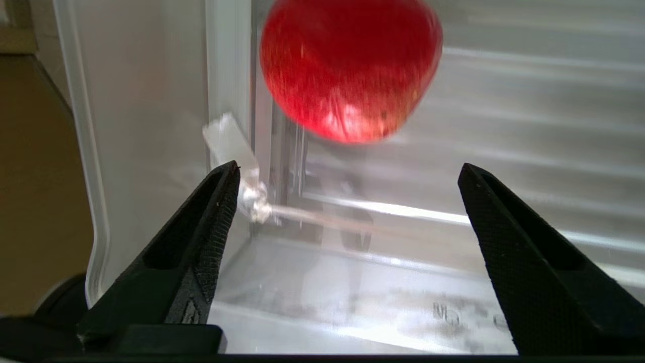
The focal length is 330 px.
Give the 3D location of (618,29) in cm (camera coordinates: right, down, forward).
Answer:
(16.2, -8.4, 17.7)

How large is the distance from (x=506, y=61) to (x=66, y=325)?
0.442 metres

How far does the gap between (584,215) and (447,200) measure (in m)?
0.088

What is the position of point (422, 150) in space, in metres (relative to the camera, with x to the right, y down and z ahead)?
(0.066, -0.021, 0.215)

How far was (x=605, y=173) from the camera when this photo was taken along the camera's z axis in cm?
20.1

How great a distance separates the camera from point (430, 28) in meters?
0.136

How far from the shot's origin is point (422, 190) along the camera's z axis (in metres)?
0.225

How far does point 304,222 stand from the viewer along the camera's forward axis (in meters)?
0.248

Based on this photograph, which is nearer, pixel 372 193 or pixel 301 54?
pixel 301 54

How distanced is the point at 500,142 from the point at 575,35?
6.9 cm

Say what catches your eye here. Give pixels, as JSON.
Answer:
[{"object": "apple", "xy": [350, 68]}]

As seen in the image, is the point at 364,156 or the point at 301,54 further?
the point at 364,156

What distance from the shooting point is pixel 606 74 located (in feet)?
0.606

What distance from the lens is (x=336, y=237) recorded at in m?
0.248

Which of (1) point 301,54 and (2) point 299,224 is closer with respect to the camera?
(1) point 301,54

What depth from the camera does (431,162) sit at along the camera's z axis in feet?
0.711

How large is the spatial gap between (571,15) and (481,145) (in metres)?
0.082

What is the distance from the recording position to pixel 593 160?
0.200 metres
